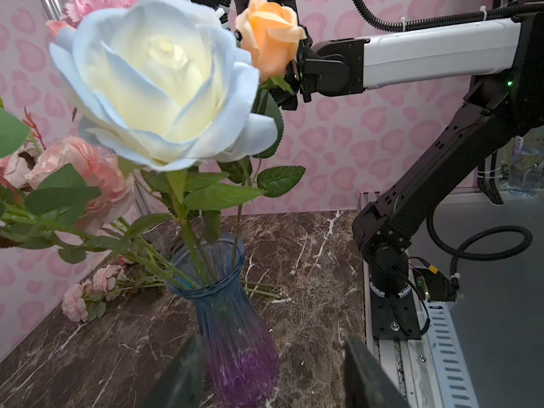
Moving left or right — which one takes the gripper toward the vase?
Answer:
left
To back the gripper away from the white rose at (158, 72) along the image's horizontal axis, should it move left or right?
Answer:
right
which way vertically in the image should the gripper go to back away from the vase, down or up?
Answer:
up
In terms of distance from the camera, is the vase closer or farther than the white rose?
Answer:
farther
